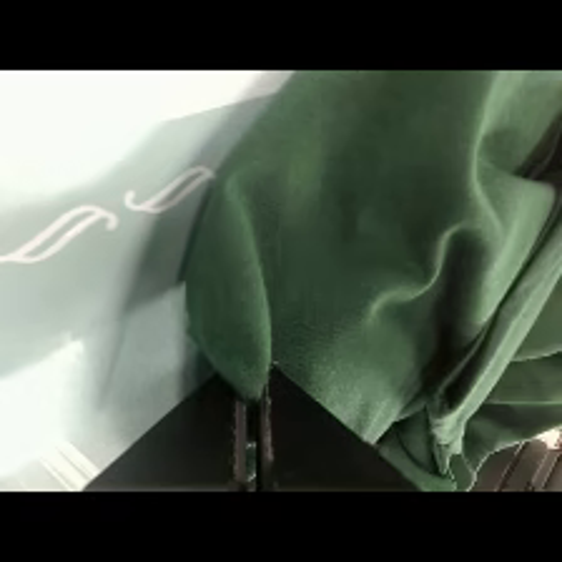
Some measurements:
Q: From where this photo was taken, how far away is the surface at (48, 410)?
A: 16 centimetres
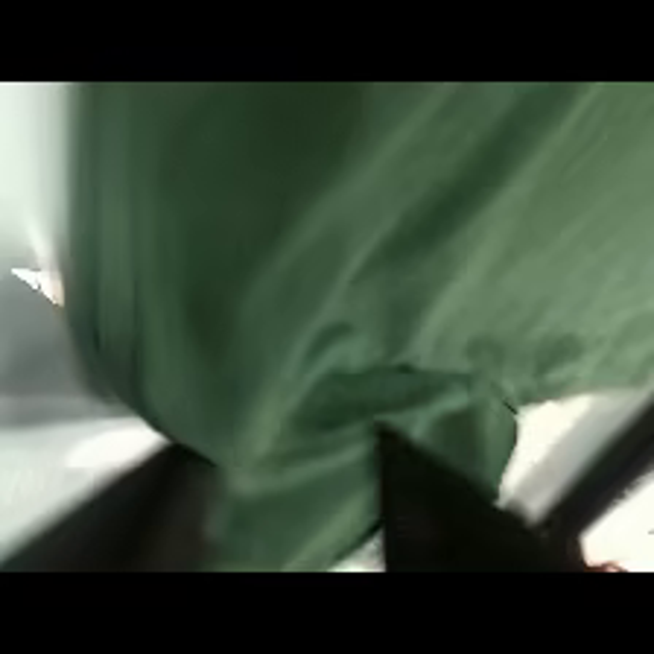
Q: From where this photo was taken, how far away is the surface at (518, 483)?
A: 52 centimetres
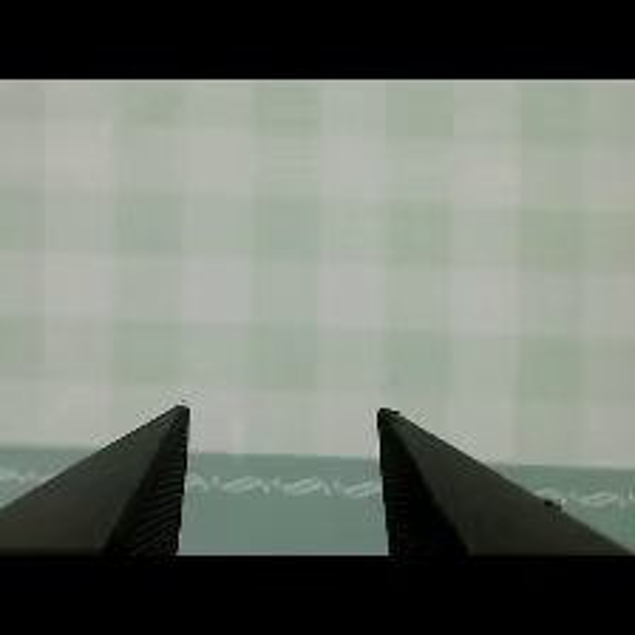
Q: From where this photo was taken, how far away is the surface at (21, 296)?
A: 39 centimetres
